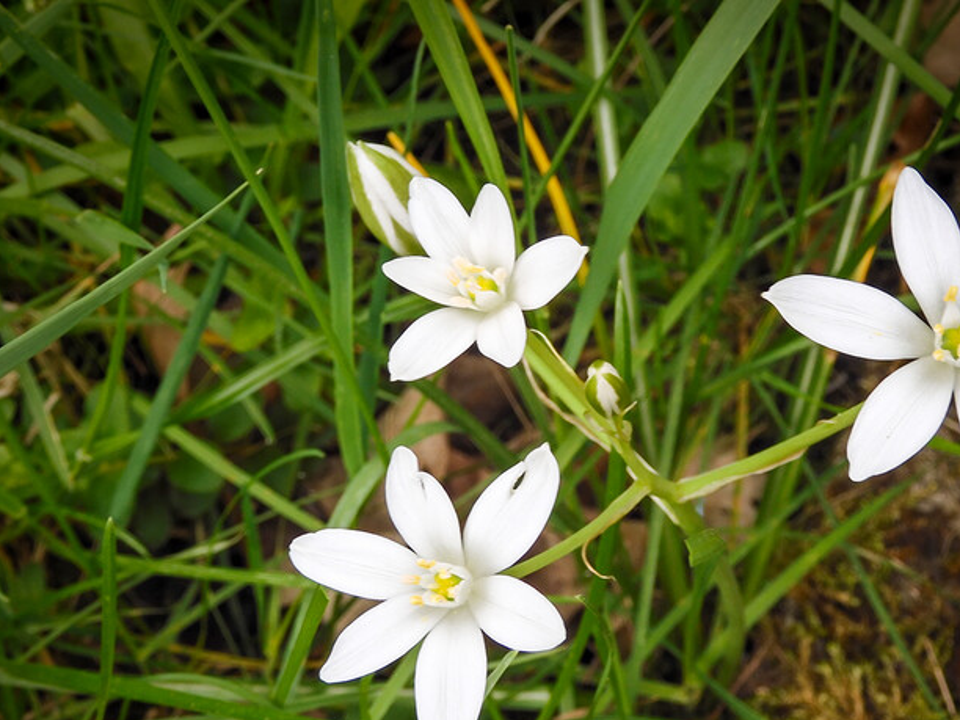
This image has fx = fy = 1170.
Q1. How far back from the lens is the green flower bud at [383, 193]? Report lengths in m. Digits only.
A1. 0.139

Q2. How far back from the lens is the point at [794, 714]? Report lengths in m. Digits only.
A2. 0.194

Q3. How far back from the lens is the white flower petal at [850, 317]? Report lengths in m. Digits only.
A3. 0.127

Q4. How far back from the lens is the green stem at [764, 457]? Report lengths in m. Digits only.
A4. 0.128

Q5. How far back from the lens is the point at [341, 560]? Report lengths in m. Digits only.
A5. 0.131

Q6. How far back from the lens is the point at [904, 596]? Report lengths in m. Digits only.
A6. 0.196

